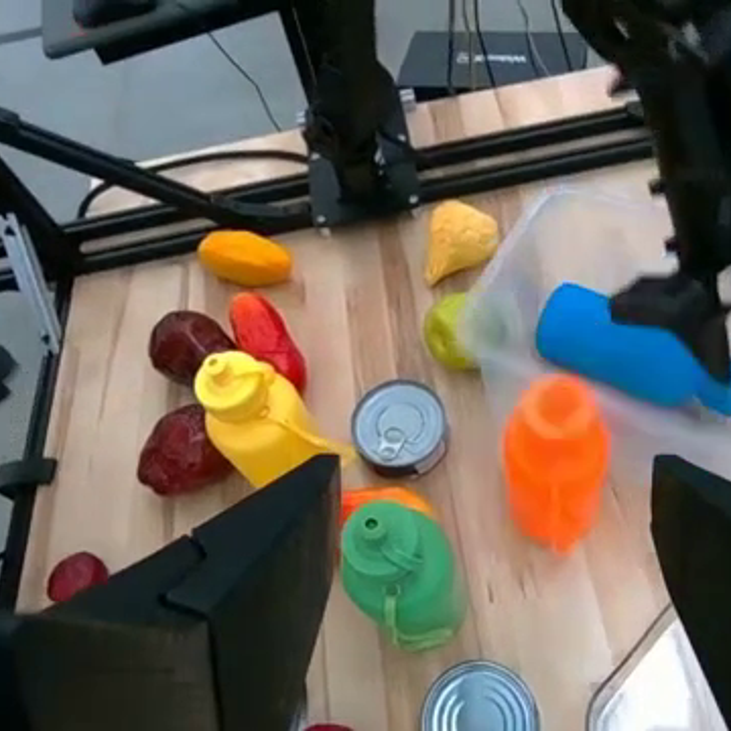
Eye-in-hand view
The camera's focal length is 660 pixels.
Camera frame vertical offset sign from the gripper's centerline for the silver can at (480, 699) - Down.
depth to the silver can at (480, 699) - 18.3 inches.
